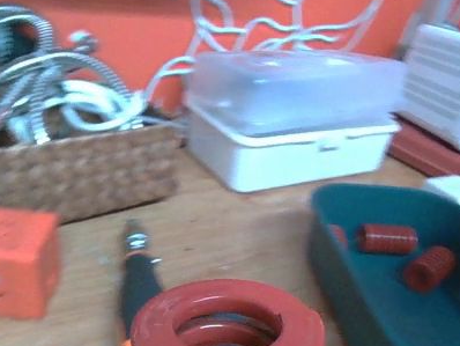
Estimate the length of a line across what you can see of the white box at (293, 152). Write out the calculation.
Real span ≈ 27.4 cm
Edge pixels: (187, 145), (383, 158)
Apparent span = √((383 − 187)² + (158 − 145)²) = 196 px
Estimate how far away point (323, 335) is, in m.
0.07
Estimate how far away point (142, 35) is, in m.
0.57
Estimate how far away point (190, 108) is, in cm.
56.6
